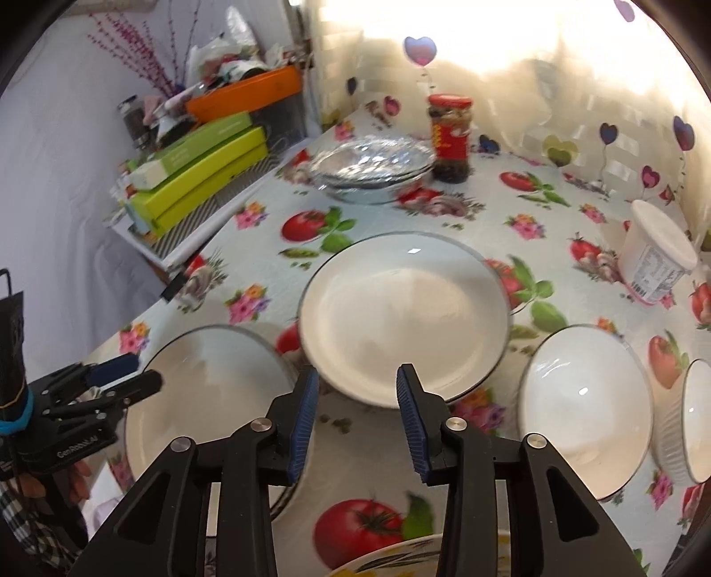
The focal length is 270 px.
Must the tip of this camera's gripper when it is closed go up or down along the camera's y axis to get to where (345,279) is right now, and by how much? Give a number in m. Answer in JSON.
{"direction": "up", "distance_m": 0.058}

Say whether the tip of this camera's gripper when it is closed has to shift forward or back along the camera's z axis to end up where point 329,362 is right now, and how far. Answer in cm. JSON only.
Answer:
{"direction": "forward", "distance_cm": 7.5}

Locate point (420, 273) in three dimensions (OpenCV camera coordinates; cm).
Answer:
(6.6, -2.9, 26.8)

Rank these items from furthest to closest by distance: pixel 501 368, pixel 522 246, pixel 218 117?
pixel 218 117 > pixel 522 246 > pixel 501 368

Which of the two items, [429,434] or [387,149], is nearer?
[429,434]

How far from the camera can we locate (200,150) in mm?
376

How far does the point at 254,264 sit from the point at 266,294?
6.0cm

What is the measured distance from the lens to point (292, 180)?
42.3 centimetres

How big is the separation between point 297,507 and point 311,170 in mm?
386

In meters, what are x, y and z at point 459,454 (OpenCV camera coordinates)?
(0.029, 0.042, 0.063)

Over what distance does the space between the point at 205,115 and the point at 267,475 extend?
28.42 inches

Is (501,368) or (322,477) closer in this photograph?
(322,477)

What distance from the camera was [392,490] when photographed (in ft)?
0.513

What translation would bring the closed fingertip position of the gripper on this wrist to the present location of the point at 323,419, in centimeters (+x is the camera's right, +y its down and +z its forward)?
(-2.5, 5.5, 6.8)

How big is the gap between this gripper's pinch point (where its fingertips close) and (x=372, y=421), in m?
0.083

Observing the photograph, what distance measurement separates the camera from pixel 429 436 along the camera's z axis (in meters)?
0.071

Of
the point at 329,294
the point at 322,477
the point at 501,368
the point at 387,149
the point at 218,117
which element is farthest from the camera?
the point at 218,117

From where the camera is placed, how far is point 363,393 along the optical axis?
0.181 m

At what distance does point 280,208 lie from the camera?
396mm

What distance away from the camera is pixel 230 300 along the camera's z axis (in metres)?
0.294

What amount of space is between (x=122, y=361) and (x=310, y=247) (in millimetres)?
246

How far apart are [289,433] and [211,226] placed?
46.2 cm

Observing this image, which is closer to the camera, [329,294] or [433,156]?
[329,294]

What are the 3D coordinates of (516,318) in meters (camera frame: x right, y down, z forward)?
(0.149, 0.015, 0.221)

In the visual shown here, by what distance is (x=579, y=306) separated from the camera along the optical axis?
0.212 meters

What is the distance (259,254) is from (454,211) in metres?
0.261

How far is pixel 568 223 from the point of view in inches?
11.31
